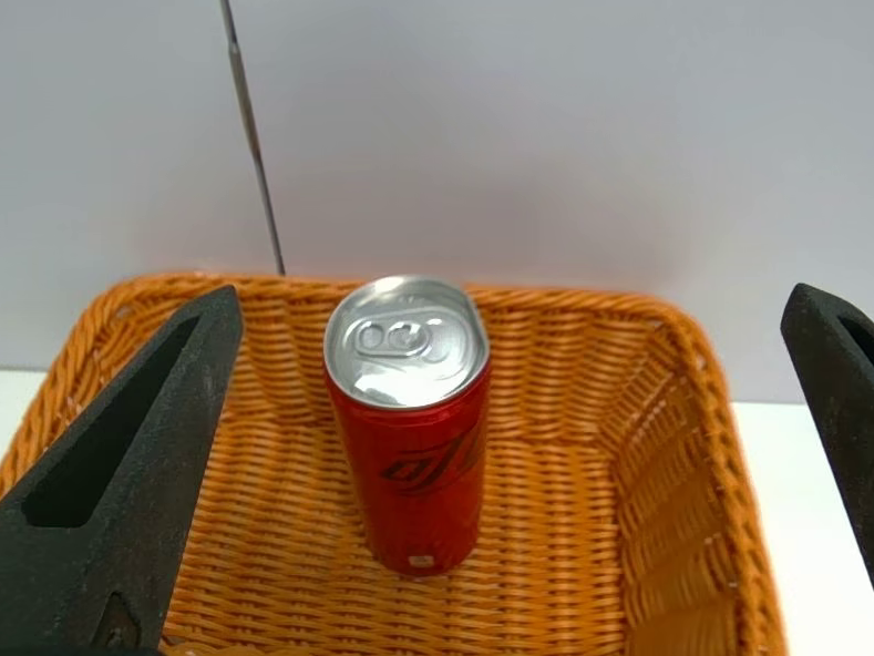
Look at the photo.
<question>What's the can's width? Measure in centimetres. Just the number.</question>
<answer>4.8</answer>
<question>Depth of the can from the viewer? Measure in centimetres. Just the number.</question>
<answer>22.9</answer>
